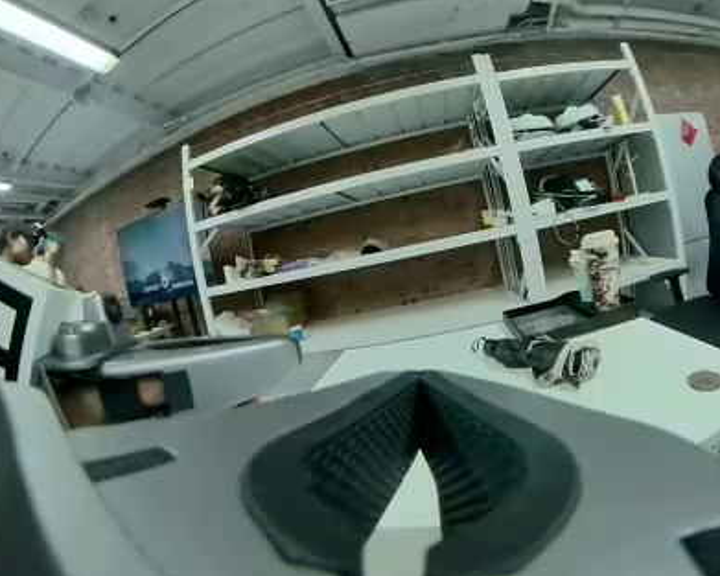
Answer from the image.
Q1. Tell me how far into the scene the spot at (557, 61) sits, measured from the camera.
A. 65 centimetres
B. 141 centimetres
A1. B. 141 centimetres

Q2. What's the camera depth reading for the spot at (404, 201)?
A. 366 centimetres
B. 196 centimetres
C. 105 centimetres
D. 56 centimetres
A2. B. 196 centimetres

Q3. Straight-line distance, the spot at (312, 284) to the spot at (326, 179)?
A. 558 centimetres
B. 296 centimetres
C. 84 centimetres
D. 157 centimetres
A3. C. 84 centimetres

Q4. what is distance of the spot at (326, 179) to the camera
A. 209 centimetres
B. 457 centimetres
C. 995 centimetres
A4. A. 209 centimetres

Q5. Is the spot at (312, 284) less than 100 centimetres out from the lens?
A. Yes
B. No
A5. B. No

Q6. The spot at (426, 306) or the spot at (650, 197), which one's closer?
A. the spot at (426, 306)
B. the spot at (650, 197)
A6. B. the spot at (650, 197)

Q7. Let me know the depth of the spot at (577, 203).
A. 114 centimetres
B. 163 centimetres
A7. A. 114 centimetres

